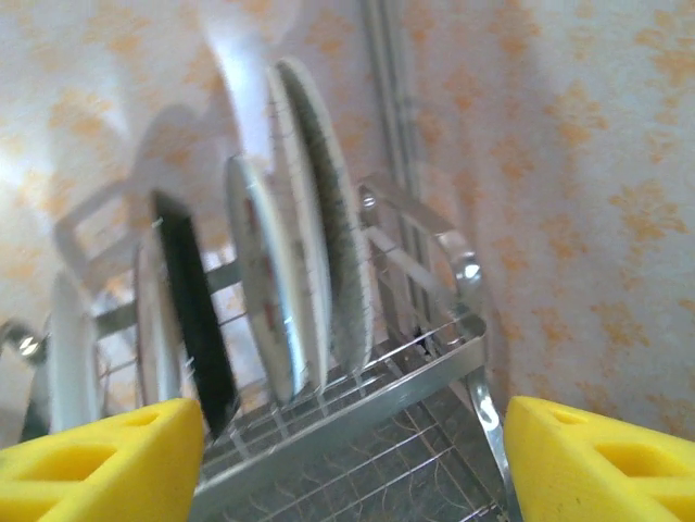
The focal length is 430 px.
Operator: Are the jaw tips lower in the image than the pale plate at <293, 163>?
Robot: Yes.
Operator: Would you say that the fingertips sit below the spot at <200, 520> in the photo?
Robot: No.
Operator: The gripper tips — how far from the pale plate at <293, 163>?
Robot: Approx. 18.0 cm.
